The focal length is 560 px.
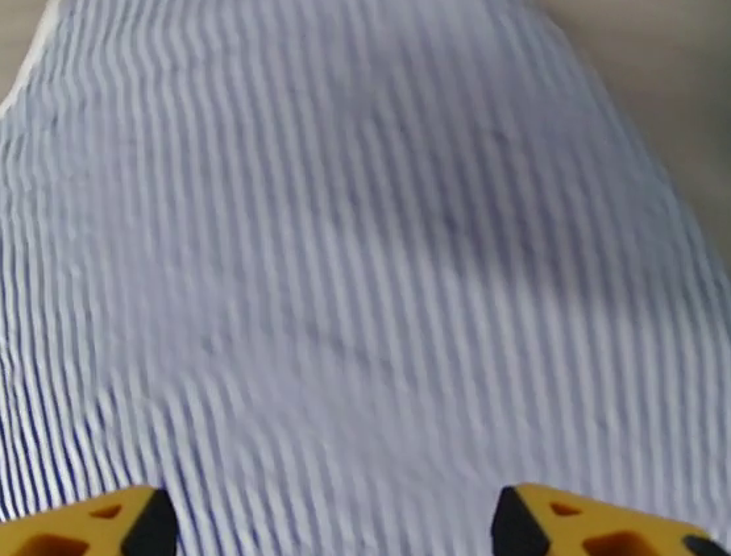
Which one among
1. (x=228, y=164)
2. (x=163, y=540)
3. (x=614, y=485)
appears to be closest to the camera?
(x=163, y=540)

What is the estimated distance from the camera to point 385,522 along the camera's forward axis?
0.722 ft

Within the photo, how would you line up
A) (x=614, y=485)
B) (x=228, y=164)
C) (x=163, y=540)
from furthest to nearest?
(x=228, y=164), (x=614, y=485), (x=163, y=540)

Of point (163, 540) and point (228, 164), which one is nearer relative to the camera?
point (163, 540)

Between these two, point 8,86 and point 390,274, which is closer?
point 390,274

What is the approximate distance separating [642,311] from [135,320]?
22.6 cm

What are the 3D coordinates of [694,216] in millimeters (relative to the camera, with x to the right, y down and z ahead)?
(150, -25, 217)

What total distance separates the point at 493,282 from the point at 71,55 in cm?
25.2

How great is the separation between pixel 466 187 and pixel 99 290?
17.5 centimetres

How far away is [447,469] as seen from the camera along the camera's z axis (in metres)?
0.220

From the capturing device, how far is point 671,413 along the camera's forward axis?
0.211 m

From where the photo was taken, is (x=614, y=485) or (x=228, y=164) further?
(x=228, y=164)

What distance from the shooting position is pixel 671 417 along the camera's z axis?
0.692ft

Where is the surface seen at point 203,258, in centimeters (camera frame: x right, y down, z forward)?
(-7.1, -0.8, 23.9)

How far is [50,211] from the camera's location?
0.251 m

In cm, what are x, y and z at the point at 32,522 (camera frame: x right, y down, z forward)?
(-5.2, 4.0, 6.9)

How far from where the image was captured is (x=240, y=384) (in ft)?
0.760

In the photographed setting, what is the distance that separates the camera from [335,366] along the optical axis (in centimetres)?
22.8

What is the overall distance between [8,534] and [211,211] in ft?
0.624

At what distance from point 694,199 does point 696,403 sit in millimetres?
92

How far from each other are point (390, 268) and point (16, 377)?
20.2cm

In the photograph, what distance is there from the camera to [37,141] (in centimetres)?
25.5

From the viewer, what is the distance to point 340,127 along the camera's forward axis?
237mm
